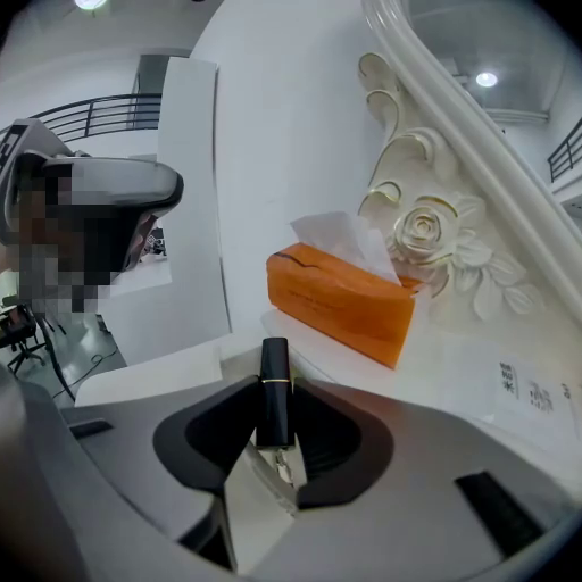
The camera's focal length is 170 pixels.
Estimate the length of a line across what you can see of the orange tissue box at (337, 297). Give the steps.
Real span ≈ 6.6 cm
Endpoints: (323, 332), (351, 265)
Span in pixels = √((351 − 323)² + (332 − 265)²) = 73 px
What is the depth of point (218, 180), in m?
0.636
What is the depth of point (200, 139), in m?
0.562
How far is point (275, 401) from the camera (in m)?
0.098
